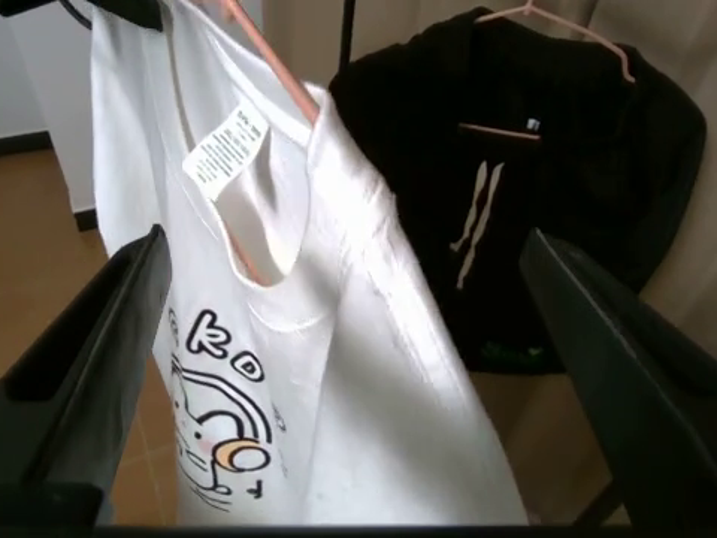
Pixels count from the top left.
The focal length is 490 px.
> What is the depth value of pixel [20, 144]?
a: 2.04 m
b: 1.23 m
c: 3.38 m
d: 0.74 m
a
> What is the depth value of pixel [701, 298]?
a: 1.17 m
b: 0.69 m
b
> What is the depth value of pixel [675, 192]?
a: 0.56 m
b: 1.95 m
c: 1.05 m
a
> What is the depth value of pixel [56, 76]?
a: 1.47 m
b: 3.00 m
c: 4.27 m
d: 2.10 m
a
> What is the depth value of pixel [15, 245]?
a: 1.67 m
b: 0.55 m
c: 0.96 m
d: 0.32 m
a
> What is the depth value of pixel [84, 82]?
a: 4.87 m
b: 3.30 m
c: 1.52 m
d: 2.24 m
c
